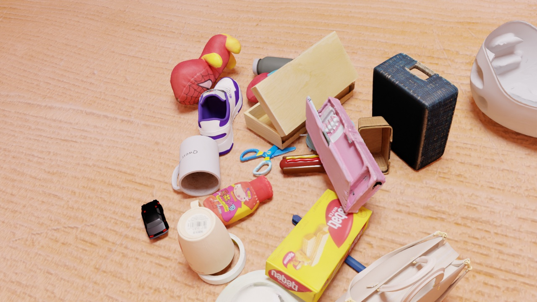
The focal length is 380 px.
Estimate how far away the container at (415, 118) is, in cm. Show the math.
Endpoints: (415, 59), (415, 170)
Physical size ~ 21.3 cm
Size in pixels = 170 - 59 = 111 px
Depth = focal length * physical size / size in pixels = 380 * 21.3 / 111 = 72.9 cm
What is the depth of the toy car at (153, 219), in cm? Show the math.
Endpoints: (148, 202), (159, 236)
Physical size ~ 7.1 cm
Size in pixels = sqrt((159 - 148)**2 + (236 - 202)**2) = 36 px
Depth = focal length * physical size / size in pixels = 380 * 7.1 / 36 = 74.9 cm
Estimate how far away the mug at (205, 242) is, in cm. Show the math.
Endpoints: (190, 203), (223, 269)
Physical size ~ 12.6 cm
Size in pixels = sqrt((223 - 190)**2 + (269 - 203)**2) = 74 px
Depth = focal length * physical size / size in pixels = 380 * 12.6 / 74 = 64.7 cm
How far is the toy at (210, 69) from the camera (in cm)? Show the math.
Endpoints: (176, 99), (237, 39)
Physical size ~ 21.8 cm
Size in pixels = sqrt((237 - 176)**2 + (99 - 39)**2) = 86 px
Depth = focal length * physical size / size in pixels = 380 * 21.8 / 86 = 96.3 cm
